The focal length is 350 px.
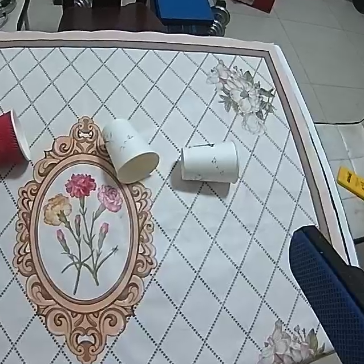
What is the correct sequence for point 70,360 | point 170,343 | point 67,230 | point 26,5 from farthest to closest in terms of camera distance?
point 26,5 → point 67,230 → point 170,343 → point 70,360

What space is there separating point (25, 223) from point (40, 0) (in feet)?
5.822

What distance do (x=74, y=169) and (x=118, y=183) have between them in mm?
77

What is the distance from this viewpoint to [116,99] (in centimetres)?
64.9

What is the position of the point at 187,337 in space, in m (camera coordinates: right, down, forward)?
(0.013, 0.232, 0.486)

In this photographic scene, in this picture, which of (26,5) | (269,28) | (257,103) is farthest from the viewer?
(269,28)

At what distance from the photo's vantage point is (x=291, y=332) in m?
0.516

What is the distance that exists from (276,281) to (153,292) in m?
0.202

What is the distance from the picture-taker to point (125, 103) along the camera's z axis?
0.648m

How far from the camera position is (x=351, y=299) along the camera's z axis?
8.2 centimetres

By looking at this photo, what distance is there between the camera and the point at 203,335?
49.1 cm

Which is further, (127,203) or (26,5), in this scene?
(26,5)

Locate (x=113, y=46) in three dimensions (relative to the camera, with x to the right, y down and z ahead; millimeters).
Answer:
(-146, -291, 709)

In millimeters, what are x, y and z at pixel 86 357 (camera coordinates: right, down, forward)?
(-126, 253, 442)

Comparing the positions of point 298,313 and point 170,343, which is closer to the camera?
point 170,343

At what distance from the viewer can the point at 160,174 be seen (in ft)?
1.962

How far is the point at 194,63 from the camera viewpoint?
735mm

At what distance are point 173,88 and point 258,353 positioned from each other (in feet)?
1.689

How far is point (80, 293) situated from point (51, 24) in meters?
1.655

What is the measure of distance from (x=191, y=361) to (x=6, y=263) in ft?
1.015

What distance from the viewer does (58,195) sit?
542 millimetres

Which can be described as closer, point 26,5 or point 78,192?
point 78,192

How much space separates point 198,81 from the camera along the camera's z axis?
711mm
